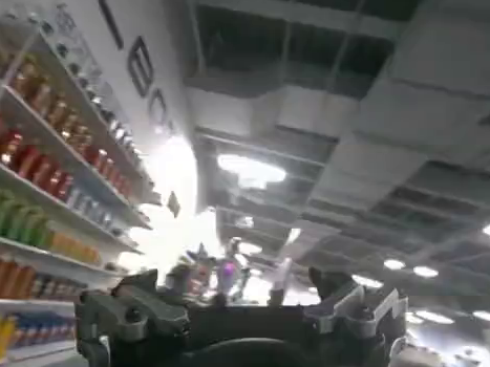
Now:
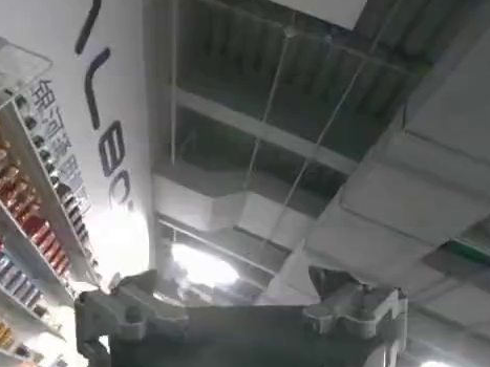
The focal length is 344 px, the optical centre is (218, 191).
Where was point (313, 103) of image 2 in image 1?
out of view
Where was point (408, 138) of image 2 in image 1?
out of view
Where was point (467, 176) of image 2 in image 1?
out of view
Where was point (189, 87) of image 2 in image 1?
out of view
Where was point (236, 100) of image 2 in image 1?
out of view
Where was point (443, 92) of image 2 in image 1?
out of view
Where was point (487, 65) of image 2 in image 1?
out of view
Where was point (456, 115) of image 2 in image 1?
out of view
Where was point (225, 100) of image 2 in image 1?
out of view
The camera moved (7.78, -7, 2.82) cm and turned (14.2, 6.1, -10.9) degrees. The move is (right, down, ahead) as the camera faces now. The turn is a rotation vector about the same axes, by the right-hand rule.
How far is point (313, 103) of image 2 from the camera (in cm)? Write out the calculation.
In image 1: out of view, so can't triangulate
Depth by eye ≈ 260.4 cm
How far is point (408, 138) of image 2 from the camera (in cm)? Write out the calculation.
In image 1: out of view, so can't triangulate
Depth by eye ≈ 171.4 cm
